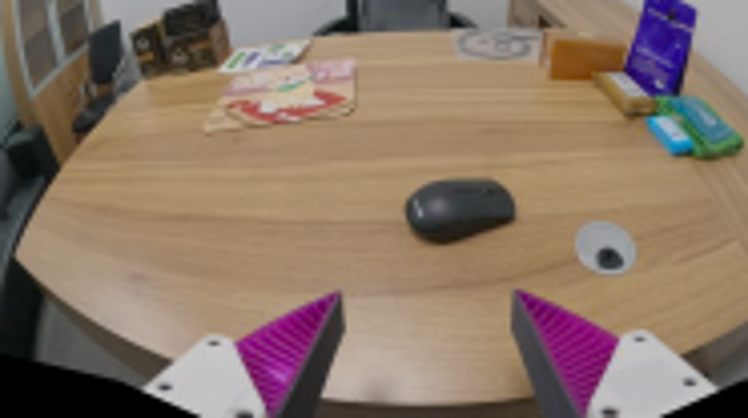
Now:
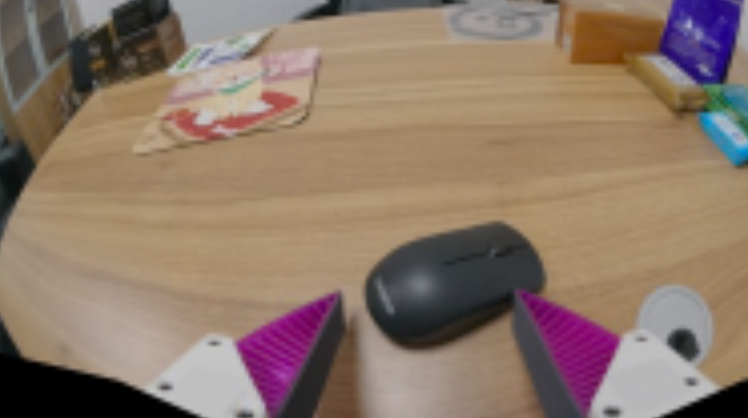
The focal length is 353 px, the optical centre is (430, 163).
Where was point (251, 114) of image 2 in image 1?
[308, 106]
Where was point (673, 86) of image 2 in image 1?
[626, 97]
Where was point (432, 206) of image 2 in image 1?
[444, 167]
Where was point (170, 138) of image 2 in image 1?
[238, 121]
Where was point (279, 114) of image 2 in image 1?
[332, 107]
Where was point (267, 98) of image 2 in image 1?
[319, 95]
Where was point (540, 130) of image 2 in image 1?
[519, 125]
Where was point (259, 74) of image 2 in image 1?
[308, 77]
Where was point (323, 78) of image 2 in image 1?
[361, 83]
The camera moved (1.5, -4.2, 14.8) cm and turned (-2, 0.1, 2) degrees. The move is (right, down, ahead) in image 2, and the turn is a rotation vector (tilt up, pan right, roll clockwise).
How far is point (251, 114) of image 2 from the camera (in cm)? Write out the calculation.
Match in image 1: (308, 106)
Lens distortion: too large to triangulate
Estimated depth ≈ 36.6 cm
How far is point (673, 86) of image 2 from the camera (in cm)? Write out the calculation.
Match in image 1: (626, 97)
Lens distortion: too large to triangulate
Estimated depth ≈ 34.0 cm
